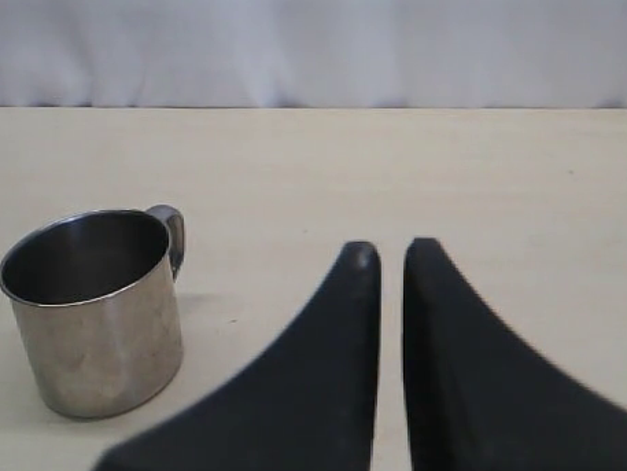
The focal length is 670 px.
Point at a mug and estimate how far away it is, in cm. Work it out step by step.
Location: (88, 279)
Edge pixels: (88, 213), (104, 417)
Apparent span = sqrt((104 - 88)^2 + (417 - 213)^2) = 205 px
True span ≈ 11.1 cm
Distance = focal length * true span / apparent span = 670 * 11.1 / 205 = 36.3 cm
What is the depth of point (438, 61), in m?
0.70
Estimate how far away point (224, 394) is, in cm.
6.8
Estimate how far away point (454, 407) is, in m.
0.07
